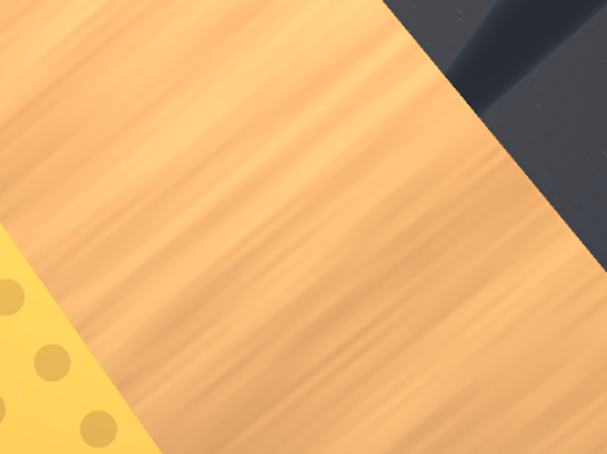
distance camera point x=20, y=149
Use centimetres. approx. 13.3 cm
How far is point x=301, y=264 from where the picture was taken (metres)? approx. 0.131 m
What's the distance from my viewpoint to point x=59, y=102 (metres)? approx. 0.134 m
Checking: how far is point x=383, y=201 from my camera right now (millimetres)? approx. 134 mm
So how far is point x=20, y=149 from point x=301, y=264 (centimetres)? approx. 8.4 cm
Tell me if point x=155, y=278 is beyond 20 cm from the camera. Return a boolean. false
